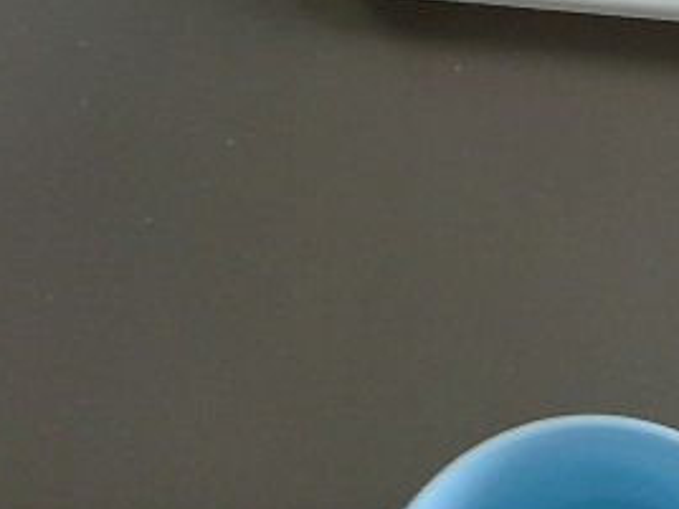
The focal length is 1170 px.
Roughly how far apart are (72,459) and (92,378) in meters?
0.020

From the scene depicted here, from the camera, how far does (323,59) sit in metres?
0.320

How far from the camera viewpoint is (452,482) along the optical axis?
207 millimetres

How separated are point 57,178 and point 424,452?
0.126 m

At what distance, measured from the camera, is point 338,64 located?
0.318 meters

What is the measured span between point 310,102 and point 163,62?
0.149 ft

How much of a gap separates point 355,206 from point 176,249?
0.048 metres

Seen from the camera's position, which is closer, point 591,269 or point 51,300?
point 591,269

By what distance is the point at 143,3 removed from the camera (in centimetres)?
33.9

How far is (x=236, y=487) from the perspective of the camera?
294mm

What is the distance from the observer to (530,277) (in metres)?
0.289

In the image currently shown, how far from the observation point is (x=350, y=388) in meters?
0.293

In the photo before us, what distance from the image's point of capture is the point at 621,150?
0.955ft

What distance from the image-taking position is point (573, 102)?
0.298 m

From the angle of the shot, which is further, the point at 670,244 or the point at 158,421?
the point at 158,421

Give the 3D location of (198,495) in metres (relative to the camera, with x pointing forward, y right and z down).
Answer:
(0.295, -0.033, 0.057)

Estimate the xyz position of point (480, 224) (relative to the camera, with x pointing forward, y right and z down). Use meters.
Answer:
(0.296, 0.035, -0.007)

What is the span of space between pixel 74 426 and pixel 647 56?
6.77 inches

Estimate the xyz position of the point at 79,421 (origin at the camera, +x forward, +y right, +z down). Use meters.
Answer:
(0.308, -0.063, 0.040)

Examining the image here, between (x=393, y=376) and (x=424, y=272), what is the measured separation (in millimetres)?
27

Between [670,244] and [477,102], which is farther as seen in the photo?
[477,102]
